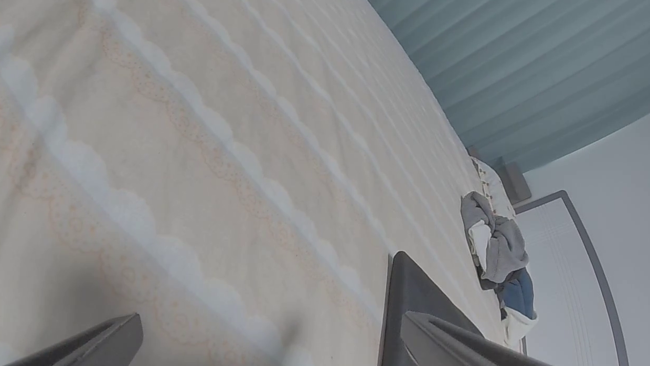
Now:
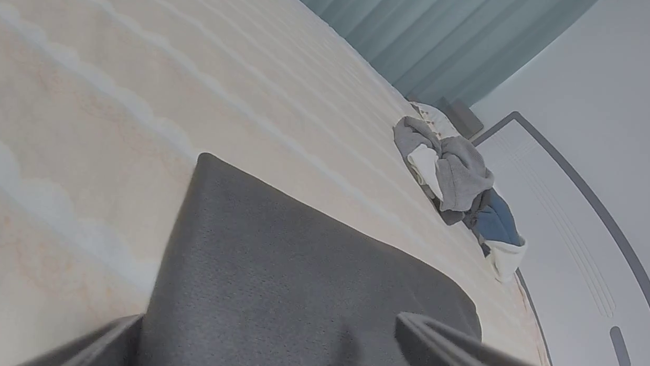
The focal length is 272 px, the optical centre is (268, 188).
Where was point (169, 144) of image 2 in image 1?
[382, 239]
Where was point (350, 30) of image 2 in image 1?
[434, 74]
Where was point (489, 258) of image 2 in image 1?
[504, 322]
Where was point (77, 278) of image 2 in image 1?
[367, 319]
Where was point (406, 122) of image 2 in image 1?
[473, 196]
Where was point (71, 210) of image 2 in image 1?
[361, 284]
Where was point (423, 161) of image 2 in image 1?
[479, 236]
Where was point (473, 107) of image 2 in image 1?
[527, 174]
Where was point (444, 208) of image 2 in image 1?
[483, 277]
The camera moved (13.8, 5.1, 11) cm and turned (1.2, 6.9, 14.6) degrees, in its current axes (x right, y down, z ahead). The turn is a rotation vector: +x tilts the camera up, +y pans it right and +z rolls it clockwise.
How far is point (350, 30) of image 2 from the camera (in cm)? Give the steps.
Same point in image 1: (434, 74)
Lens distortion: too large to triangulate
Estimated depth ≈ 131.1 cm
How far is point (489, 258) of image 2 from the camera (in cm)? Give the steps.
Same point in image 1: (504, 322)
Lens distortion: too large to triangulate
Estimated depth ≈ 54.2 cm
